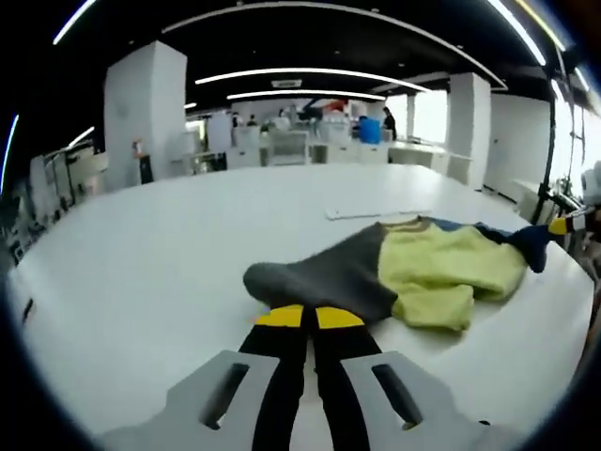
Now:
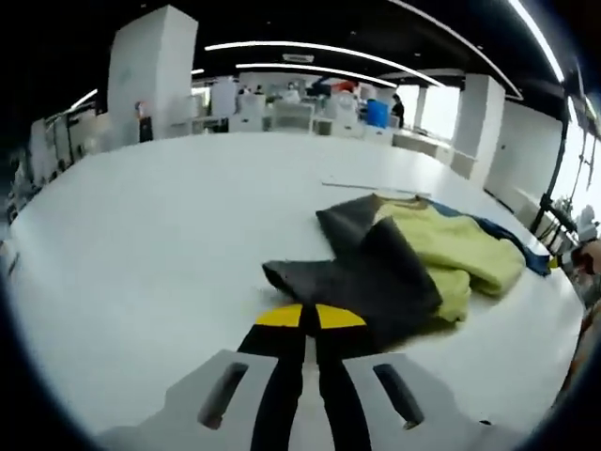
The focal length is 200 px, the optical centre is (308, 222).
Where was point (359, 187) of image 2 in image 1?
[362, 216]
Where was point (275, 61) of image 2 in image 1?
[265, 89]
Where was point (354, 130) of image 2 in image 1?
[349, 150]
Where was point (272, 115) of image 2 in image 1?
[268, 145]
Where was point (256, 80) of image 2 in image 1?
[249, 109]
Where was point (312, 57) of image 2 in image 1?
[300, 81]
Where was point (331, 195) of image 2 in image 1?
[337, 230]
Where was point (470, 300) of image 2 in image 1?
[473, 309]
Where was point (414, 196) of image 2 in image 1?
[416, 217]
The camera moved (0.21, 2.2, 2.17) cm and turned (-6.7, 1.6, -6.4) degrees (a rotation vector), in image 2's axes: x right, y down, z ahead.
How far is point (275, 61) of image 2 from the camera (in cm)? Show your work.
Same point in image 1: (265, 89)
Lens distortion: too large to triangulate
Depth ~ 444.1 cm
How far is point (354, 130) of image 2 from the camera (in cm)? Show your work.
Same point in image 1: (349, 150)
Lens distortion: too large to triangulate
Depth ~ 209.8 cm
